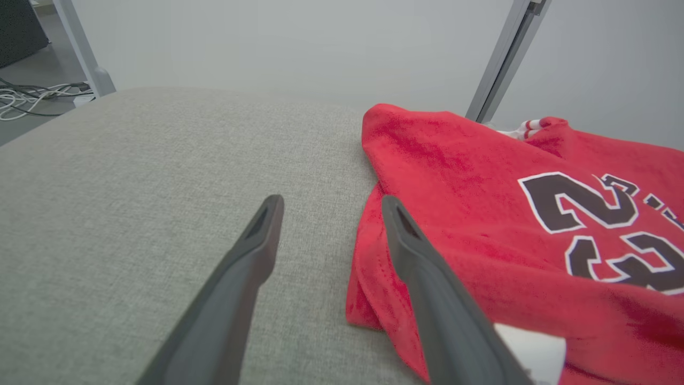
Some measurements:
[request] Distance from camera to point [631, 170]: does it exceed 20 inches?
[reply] No
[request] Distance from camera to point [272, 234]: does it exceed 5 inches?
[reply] No
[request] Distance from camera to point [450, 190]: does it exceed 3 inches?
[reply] Yes
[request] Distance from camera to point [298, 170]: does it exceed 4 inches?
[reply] Yes
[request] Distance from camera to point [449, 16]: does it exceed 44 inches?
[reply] No
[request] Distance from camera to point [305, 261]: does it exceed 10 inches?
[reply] No
